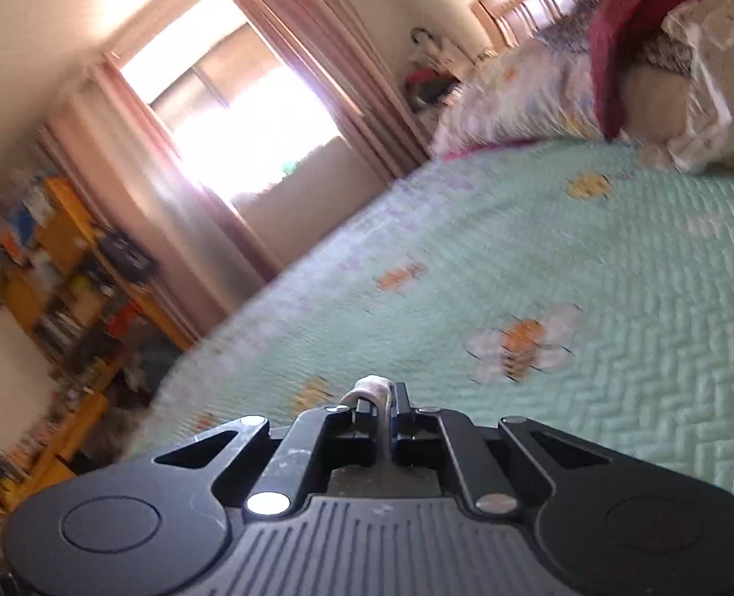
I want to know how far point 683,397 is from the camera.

0.21 m.

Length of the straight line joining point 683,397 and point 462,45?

2.32 m.

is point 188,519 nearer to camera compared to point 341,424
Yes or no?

Yes.

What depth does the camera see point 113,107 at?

1.99 m.

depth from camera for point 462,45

1.89 m.

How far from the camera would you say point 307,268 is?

1.49 m.

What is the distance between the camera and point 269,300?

1.47 m.

